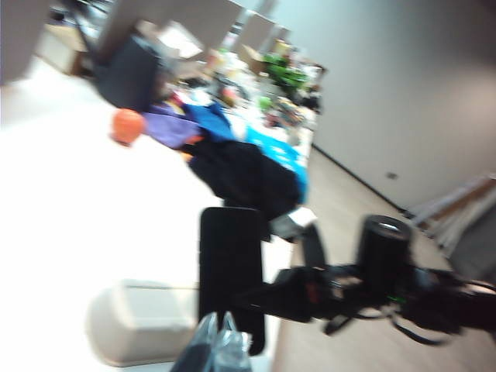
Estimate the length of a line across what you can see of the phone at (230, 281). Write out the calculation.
Physical size ~ 7.4 cm
Edge pixels: (199, 281), (263, 281)
Size in the image = 263 - 199 = 64 px
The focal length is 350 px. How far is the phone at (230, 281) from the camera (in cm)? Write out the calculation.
Distance = focal length * physical size / size in the image = 350 * 7.4 / 64 = 40.5 cm
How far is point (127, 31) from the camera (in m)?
1.022
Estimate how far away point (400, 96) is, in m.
3.816
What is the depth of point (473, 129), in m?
3.777
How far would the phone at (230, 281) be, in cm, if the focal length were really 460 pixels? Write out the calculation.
Distance = focal length * physical size / size in the image = 460 * 7.4 / 64 = 53.2 cm
